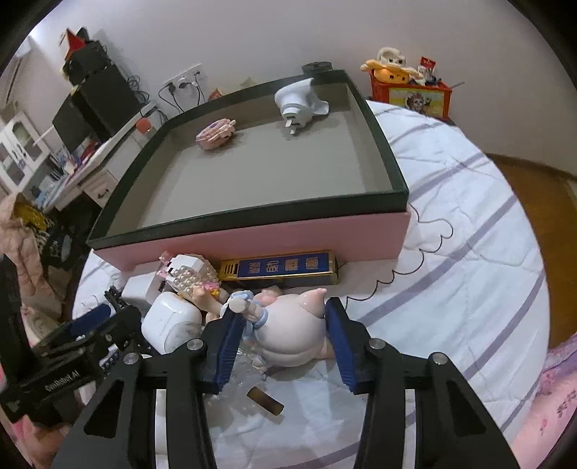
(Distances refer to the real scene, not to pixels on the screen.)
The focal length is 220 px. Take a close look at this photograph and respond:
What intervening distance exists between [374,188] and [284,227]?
0.09 meters

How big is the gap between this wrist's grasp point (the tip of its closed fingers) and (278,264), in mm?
28

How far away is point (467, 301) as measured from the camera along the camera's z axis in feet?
0.34

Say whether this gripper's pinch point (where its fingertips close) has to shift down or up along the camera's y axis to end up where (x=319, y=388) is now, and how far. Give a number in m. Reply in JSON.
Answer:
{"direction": "down", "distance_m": 0.043}

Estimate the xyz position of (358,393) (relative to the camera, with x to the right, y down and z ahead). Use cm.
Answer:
(2.6, 5.1, 6.2)

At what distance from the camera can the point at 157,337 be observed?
0.12 m

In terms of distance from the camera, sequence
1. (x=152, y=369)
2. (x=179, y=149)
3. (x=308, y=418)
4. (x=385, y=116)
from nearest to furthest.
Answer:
(x=152, y=369) → (x=308, y=418) → (x=385, y=116) → (x=179, y=149)

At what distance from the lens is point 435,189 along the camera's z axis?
0.15 metres

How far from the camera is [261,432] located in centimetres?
9.8

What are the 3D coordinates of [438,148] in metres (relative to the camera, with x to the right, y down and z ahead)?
(0.156, -0.100, 0.169)

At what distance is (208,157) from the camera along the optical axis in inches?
10.44

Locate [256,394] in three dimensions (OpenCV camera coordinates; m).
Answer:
(-0.017, 0.087, 0.111)

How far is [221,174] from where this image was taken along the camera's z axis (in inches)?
9.13

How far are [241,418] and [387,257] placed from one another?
0.456 feet

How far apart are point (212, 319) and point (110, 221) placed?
0.607 feet

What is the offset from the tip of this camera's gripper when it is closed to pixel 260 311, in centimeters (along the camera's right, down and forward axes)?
(-1.2, -0.6, -2.5)

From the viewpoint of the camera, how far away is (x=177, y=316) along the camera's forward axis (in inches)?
4.99

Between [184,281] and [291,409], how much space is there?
10.2cm

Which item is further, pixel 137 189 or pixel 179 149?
pixel 179 149

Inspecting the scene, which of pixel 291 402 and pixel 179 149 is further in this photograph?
pixel 179 149

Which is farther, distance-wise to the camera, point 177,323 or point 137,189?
point 137,189

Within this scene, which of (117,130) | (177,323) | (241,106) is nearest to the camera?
(177,323)

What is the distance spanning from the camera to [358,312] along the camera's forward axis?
4.87 inches

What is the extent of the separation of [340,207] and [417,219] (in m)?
0.08

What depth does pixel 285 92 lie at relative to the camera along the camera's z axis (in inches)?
8.57

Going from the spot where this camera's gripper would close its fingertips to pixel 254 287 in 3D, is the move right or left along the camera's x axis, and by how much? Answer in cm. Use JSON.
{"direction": "left", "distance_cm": 2.1}

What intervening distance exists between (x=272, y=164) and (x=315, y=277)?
0.444ft
